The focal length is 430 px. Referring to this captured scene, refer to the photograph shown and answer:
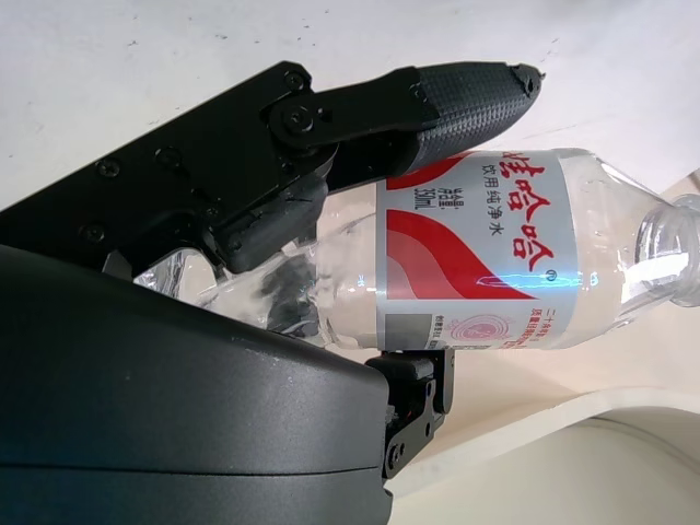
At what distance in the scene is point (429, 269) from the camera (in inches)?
4.04

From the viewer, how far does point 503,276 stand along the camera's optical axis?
0.334ft

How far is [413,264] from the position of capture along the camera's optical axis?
0.103 m

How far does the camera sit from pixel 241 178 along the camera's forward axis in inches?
2.99

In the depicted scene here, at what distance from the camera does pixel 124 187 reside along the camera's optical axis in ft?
0.232

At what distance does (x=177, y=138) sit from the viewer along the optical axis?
0.245 ft

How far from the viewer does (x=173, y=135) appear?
75 millimetres

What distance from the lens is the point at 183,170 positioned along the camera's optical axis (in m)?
0.074

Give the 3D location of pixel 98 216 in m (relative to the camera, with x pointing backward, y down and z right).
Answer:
(-0.069, -0.008, -0.042)

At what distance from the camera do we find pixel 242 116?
0.079 metres
